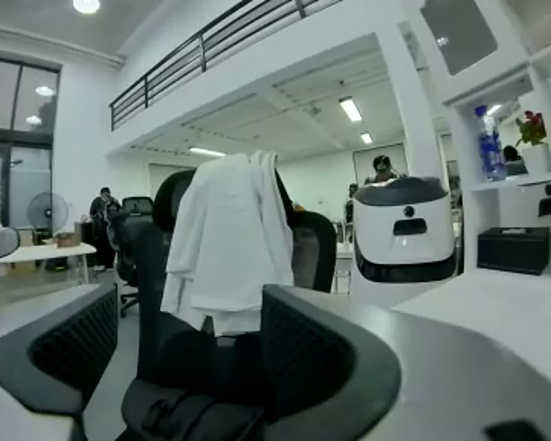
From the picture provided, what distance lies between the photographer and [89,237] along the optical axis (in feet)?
9.942

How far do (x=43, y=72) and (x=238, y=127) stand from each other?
437.8 cm

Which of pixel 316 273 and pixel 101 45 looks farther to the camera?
pixel 101 45

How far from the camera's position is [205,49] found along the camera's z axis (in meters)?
2.603

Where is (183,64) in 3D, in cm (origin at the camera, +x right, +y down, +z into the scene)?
(-126.0, -238.5, 281.6)

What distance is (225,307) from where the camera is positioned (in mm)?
434

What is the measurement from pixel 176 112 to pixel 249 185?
3.031 m

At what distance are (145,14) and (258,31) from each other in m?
2.752

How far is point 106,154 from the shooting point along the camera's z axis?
3.712 m

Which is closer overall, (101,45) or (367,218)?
(367,218)

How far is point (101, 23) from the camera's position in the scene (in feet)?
8.939

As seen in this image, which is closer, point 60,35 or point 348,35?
point 348,35

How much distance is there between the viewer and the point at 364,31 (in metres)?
1.733

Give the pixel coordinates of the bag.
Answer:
[191,434]

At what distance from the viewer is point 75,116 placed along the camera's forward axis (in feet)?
9.941

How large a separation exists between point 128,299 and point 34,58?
4.930m

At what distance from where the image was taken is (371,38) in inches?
70.68

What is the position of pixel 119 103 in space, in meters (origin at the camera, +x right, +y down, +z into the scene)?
(-3.125, -2.438, 3.607)
